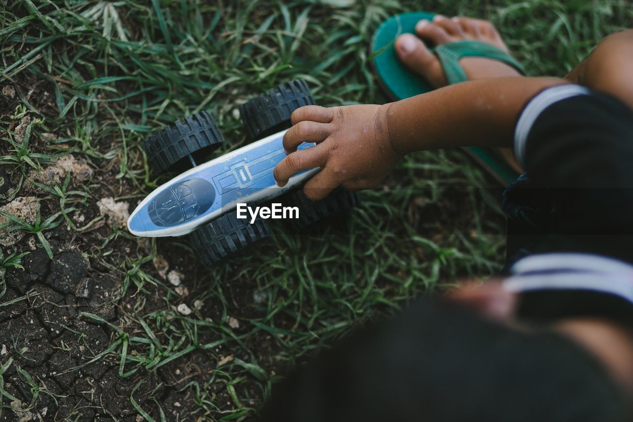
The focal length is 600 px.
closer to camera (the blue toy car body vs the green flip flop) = The blue toy car body.
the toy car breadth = 9.8 cm.
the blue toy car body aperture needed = 3.6 cm.
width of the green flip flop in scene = 8.0 cm.
